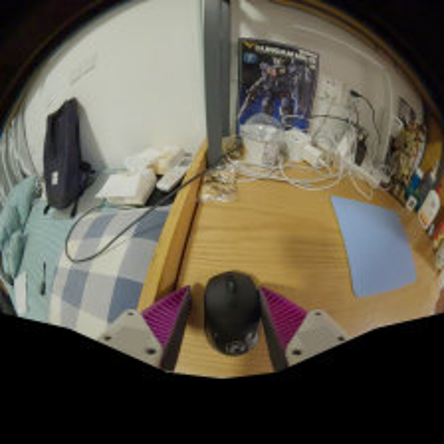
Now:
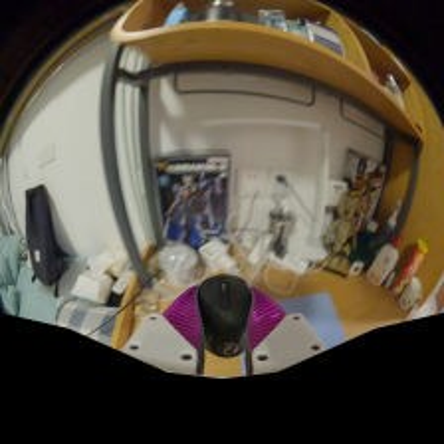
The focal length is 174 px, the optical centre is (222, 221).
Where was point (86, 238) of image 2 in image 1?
[122, 142]
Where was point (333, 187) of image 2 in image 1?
[394, 120]
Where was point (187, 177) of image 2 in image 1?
[276, 59]
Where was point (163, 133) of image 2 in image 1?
[243, 29]
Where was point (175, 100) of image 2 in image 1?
[256, 10]
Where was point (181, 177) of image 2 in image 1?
[270, 57]
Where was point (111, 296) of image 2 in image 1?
[154, 194]
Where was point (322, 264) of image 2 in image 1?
[387, 186]
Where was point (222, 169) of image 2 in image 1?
[312, 62]
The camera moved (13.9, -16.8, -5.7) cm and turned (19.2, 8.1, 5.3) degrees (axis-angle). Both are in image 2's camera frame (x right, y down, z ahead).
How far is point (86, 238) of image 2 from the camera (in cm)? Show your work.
In image 1: (122, 142)
Lens distortion: too large to triangulate
Depth by eye: about 61.8 cm
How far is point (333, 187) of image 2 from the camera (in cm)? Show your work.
In image 1: (394, 120)
Lens distortion: too large to triangulate
Depth by eye: about 47.0 cm
